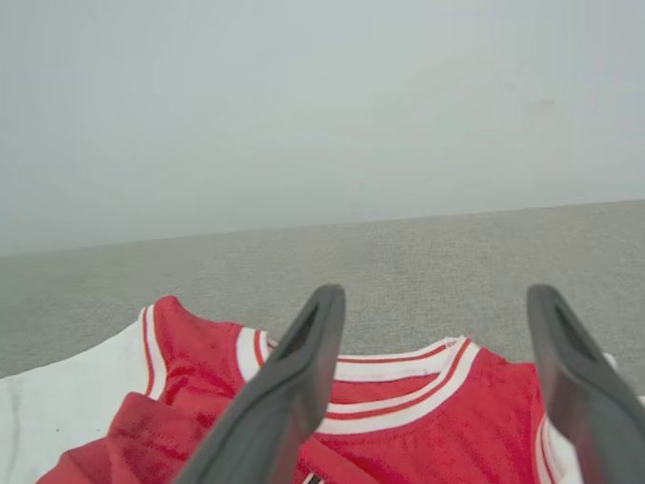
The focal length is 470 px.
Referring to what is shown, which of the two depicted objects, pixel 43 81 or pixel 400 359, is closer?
pixel 400 359

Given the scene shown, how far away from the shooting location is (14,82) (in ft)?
2.301

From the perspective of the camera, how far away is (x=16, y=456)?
0.299m

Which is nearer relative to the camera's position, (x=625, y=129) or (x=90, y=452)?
(x=90, y=452)

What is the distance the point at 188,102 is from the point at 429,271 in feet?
1.418

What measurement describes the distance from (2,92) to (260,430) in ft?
2.590

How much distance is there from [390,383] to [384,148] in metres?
0.416

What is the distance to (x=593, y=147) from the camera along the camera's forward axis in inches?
21.99

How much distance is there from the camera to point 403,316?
12.91 inches

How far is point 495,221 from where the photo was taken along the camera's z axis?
17.21 inches

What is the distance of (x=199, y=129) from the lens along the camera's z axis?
0.675 meters

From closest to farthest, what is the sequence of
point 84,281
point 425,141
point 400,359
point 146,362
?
point 400,359, point 146,362, point 84,281, point 425,141

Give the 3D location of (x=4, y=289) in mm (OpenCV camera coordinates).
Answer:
(-306, 48, 520)

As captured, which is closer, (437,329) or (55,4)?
(437,329)

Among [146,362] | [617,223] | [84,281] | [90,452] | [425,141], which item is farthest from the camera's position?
[425,141]

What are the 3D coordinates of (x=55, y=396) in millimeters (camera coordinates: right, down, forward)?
(-171, 101, 334)

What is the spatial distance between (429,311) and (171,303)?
0.578 ft

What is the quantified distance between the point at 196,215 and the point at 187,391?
47.3 centimetres

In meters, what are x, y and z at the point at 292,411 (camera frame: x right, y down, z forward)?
(-0.005, 0.028, 0.079)

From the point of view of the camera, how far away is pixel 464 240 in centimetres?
41.2

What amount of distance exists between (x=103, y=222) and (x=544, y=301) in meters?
0.786

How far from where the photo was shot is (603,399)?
6.7 cm

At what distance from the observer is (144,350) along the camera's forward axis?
0.326 meters
